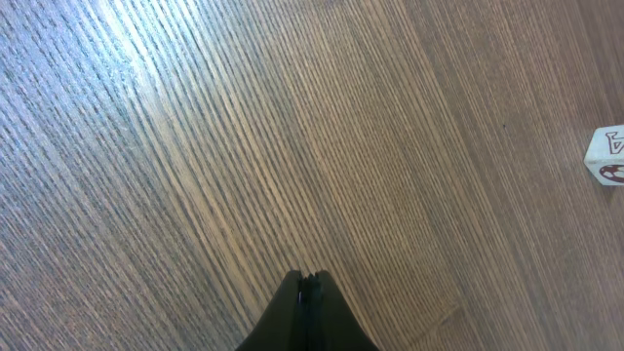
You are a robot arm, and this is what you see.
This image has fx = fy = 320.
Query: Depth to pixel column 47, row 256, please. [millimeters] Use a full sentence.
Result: From the lens, pixel column 47, row 256 is about 101 millimeters away.
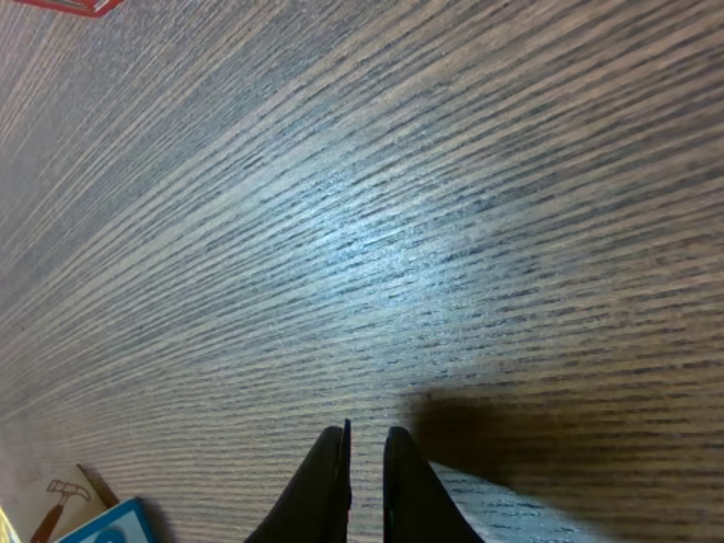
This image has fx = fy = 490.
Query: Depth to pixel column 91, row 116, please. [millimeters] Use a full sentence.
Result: From the lens, pixel column 91, row 116 is about 149 millimeters away.
